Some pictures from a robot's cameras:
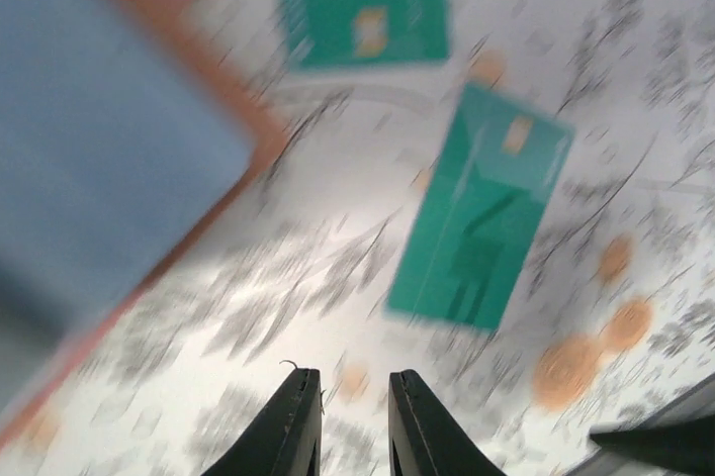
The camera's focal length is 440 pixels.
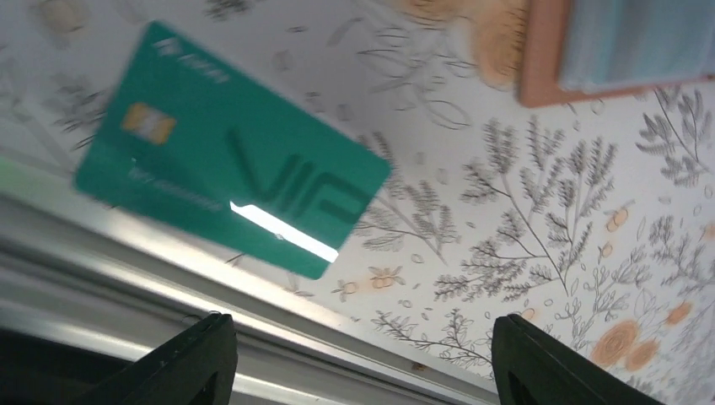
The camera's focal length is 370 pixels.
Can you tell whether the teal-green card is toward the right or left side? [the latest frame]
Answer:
left
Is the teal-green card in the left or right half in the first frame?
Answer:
right
